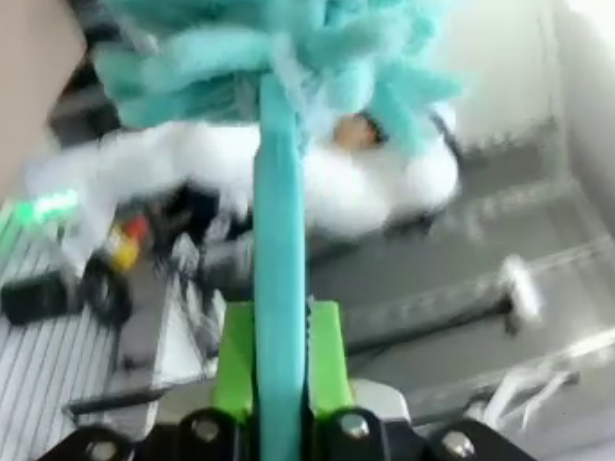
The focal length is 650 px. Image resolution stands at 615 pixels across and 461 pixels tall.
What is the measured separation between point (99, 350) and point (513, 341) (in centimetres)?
236.1

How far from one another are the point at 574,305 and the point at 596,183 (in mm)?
1066

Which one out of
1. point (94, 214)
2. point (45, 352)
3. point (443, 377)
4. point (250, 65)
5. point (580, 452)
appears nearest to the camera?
point (250, 65)

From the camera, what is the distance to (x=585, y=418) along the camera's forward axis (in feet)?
8.924

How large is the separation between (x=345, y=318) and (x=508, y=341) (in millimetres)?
876

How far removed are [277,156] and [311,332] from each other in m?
0.040

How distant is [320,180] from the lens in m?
1.006

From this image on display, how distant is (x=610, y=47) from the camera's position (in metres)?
2.944

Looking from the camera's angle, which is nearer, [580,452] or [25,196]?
[25,196]

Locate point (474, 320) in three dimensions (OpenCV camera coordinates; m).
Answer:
(0.199, 0.108, 0.754)

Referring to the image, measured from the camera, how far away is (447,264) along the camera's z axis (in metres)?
3.540

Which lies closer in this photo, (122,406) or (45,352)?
(122,406)

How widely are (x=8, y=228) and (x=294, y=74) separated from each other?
94.6 centimetres

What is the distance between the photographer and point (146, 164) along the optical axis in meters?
1.016

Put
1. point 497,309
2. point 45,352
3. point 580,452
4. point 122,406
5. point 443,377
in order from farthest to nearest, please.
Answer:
point 443,377, point 580,452, point 45,352, point 122,406, point 497,309

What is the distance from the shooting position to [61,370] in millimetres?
1001

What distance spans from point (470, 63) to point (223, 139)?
10.845ft

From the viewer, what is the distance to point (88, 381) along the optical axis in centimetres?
107.9

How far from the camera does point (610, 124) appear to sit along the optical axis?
3.275m

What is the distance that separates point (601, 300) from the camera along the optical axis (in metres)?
3.047

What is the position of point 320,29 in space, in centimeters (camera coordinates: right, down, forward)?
(0.3, -3.9, 12.2)

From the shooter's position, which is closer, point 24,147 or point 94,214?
point 24,147

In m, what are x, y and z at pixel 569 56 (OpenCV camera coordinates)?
(1.586, -0.991, 3.578)
